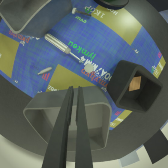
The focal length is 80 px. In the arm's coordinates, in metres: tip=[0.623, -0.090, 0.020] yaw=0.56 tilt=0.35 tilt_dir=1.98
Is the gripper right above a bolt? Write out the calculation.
Bolt: at (75, 11)
Where the gripper would land: (77, 72)
Gap right in the picture ≈ -0.006 m
Gap up in the picture ≈ 0.133 m
Picture right, in the arm's axes = (cos(yaw), sin(yaw)) = (cos(0.56), sin(0.56)) = (0.847, 0.531)
Picture up, in the arm's axes = (-sin(yaw), cos(yaw)) = (-0.531, 0.847)
Move = gap right · picture right + gap up · picture up = -0.006 · (0.847, 0.531) + 0.133 · (-0.531, 0.847) = (-0.076, 0.109) m
Target = tip + move = (0.623, -0.090) + (-0.076, 0.109) = (0.547, 0.019) m
Length of the move = √((-0.076)² + 0.109²) = 0.133 m
Lined up (within 0.02 m)? 0.133 ≥ 0.02, so no
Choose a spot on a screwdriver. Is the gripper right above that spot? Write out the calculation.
Screwdriver: at (60, 45)
Where the gripper would land: (77, 72)
Gap right in the picture ≈ -0.033 m
Gap up in the picture ≈ 0.058 m
Picture right, in the arm's axes = (cos(yaw), sin(yaw)) = (cos(0.56), sin(0.56)) = (0.847, 0.531)
Picture up, in the arm's axes = (-sin(yaw), cos(yaw)) = (-0.531, 0.847)
Move = gap right · picture right + gap up · picture up = -0.033 · (0.847, 0.531) + 0.058 · (-0.531, 0.847) = (-0.059, 0.032) m
Target = tip + move = (0.623, -0.090) + (-0.059, 0.032) = (0.564, -0.058) m
Length of the move = √((-0.059)² + 0.032²) = 0.067 m
Lined up (within 0.02 m)? 0.067 ≥ 0.02, so no
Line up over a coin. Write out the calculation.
Coin: at (88, 68)
Where the gripper would land: (77, 72)
Gap right in the picture ≈ 0.023 m
Gap up in the picture ≈ 0.010 m
Picture right, in the arm's axes = (cos(yaw), sin(yaw)) = (cos(0.56), sin(0.56)) = (0.847, 0.531)
Picture up, in the arm's axes = (-sin(yaw), cos(yaw)) = (-0.531, 0.847)
Move = gap right · picture right + gap up · picture up = 0.023 · (0.847, 0.531) + 0.010 · (-0.531, 0.847) = (0.014, 0.021) m
Target = tip + move = (0.623, -0.090) + (0.014, 0.021) = (0.637, -0.069) m
Length of the move = √(0.014² + 0.021²) = 0.025 m
Lined up already (within 0.02 m)? 0.025 ≥ 0.02, so no
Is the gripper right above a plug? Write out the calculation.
Plug: at (45, 70)
Where the gripper would land: (77, 72)
Gap right in the picture ≈ -0.070 m
Gap up in the picture ≈ 0.009 m
Picture right, in the arm's axes = (cos(yaw), sin(yaw)) = (cos(0.56), sin(0.56)) = (0.847, 0.531)
Picture up, in the arm's axes = (-sin(yaw), cos(yaw)) = (-0.531, 0.847)
Move = gap right · picture right + gap up · picture up = -0.070 · (0.847, 0.531) + 0.009 · (-0.531, 0.847) = (-0.064, -0.030) m
Target = tip + move = (0.623, -0.090) + (-0.064, -0.030) = (0.559, -0.120) m
Length of the move = √((-0.064)² + (-0.030)²) = 0.071 m
Lined up (within 0.02 m)? 0.071 ≥ 0.02, so no
